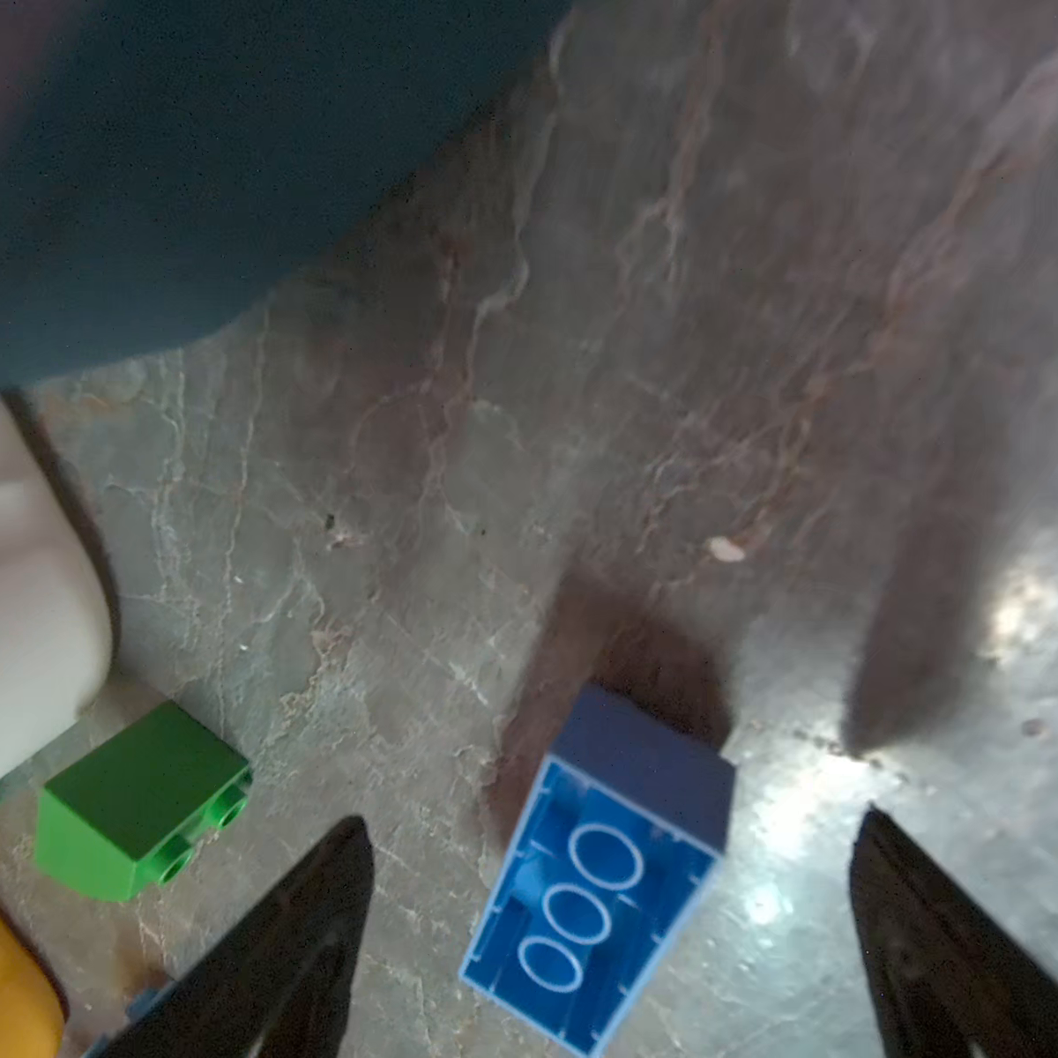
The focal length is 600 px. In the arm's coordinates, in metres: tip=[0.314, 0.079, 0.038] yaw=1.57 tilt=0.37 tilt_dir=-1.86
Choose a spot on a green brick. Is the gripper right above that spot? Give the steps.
Green brick: at (130, 806)
Going straight down, the gripper lands at: (609, 825)
Offset right in the picture ≈ -0.117 m
Offset up in the picture ≈ -0.030 m (measured parallel to the ground, though from here the point appears above the landing spot)
Picture right, in the arm's axes = (cos(yaw), sin(yaw)) = (cos(1.57), sin(1.57)) = (0.001, 1.000)
Picture up, in the arm's axes = (-sin(yaw), cos(yaw)) = (-1.000, 0.001)
Move = offset right · picture right + offset up · picture up = -0.117 · (0.001, 1.000) + (-0.030) · (-1.000, 0.001) = (0.030, -0.117) m
Target = tip + move = (0.314, 0.079) + (0.030, -0.117) = (0.344, -0.038) m
Length of the move = √(0.030² + (-0.117)²) = 0.121 m
Lined up (within 0.02 m)? 0.121 ≥ 0.02, so no
